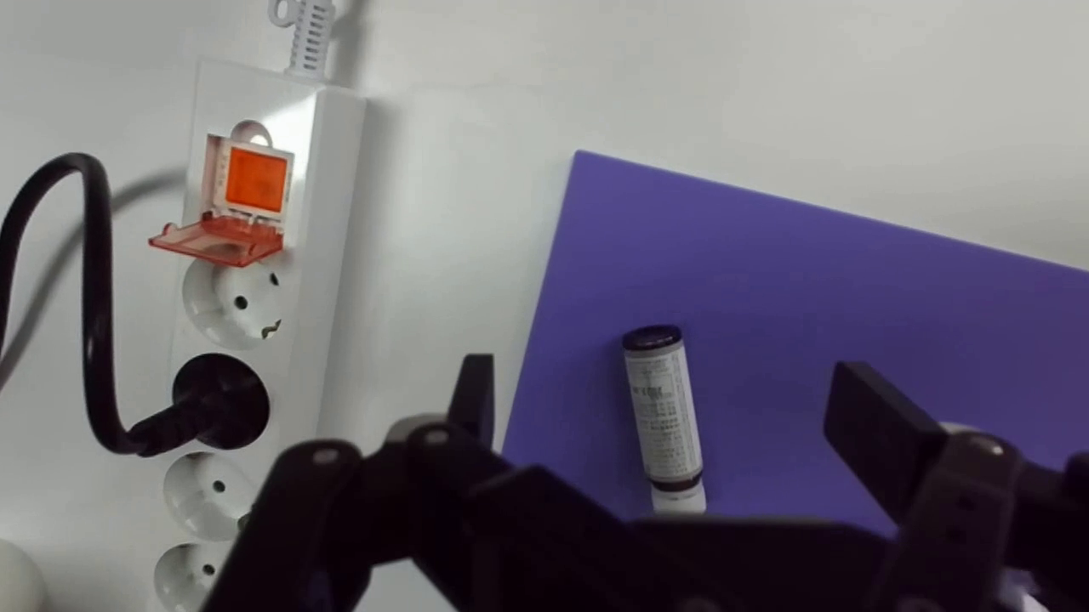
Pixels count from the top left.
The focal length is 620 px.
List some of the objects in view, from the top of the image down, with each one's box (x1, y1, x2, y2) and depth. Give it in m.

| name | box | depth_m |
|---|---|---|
| white power strip | [153, 61, 364, 612] | 0.248 |
| purple mat | [505, 152, 1089, 530] | 0.253 |
| white cylindrical tube | [622, 325, 706, 513] | 0.242 |
| black power plug | [172, 354, 270, 450] | 0.240 |

